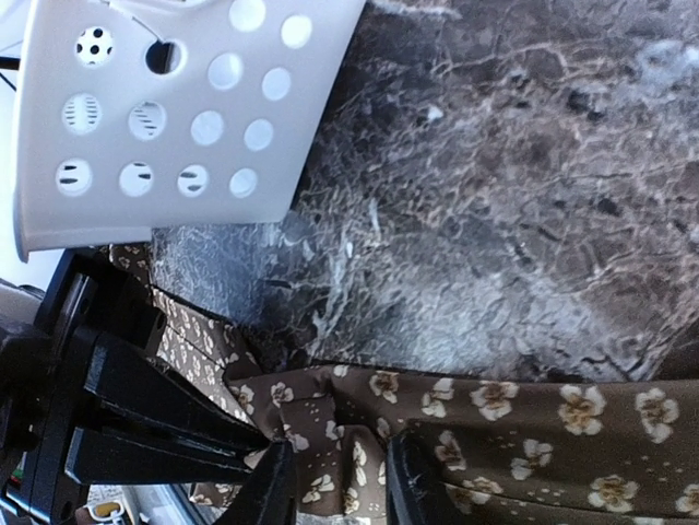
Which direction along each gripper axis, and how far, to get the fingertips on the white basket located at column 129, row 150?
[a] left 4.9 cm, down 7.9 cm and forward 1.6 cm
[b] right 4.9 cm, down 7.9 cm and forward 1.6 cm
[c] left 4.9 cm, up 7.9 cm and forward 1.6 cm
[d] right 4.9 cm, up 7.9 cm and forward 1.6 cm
[c]

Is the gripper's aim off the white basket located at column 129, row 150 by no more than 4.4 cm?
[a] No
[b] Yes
[a]

